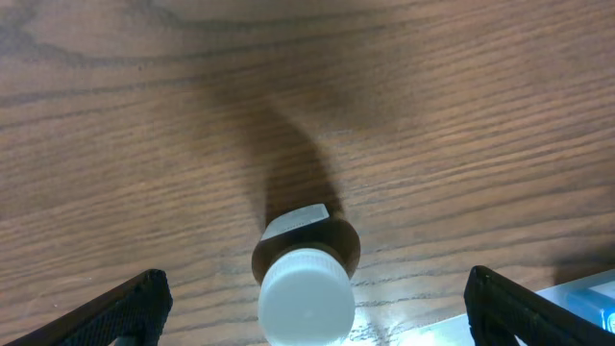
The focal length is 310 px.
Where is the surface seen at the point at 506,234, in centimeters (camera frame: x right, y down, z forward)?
(13.0, 4.1, 20.5)

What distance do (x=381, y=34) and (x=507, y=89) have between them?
0.296 ft

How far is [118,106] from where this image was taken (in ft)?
0.661

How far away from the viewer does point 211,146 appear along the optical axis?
0.202 m

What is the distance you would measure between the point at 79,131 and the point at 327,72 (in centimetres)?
16.6

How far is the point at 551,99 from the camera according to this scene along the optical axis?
0.203 metres

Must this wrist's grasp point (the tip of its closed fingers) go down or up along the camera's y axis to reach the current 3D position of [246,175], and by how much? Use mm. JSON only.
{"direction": "up", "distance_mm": 33}

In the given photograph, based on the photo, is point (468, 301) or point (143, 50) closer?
point (468, 301)

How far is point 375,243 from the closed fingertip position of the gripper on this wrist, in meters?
0.118

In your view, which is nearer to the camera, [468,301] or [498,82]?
[468,301]

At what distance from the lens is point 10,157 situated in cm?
20.2

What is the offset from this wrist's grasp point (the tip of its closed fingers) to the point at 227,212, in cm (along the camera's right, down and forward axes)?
(-5.3, -0.8, 10.8)

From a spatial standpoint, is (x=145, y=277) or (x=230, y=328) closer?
(x=145, y=277)

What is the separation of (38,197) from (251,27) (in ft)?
0.584

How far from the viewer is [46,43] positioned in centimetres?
20.0

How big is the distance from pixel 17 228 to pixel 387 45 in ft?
0.886

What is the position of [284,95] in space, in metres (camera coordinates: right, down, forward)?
(-0.017, -0.050, 0.202)

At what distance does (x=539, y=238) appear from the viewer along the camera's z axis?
205 mm

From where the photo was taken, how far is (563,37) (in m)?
0.202

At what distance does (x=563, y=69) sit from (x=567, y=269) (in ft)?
0.434

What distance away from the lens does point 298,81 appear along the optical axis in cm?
20.2

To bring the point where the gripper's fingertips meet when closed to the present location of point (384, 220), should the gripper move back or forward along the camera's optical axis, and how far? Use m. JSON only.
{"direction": "forward", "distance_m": 0.109}

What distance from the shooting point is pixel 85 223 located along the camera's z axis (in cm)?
20.3

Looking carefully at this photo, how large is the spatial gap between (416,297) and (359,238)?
5.4cm

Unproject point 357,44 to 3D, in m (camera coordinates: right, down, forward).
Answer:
(0.031, -0.083, 0.201)
